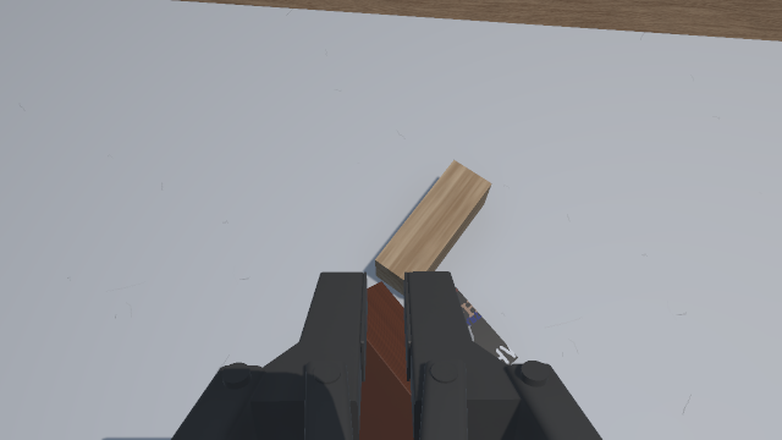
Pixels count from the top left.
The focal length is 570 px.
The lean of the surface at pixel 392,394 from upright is 38 degrees.
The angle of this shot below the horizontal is 67 degrees.
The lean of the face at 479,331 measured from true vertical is 90 degrees.
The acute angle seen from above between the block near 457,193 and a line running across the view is 54 degrees.
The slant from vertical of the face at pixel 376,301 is 52 degrees.
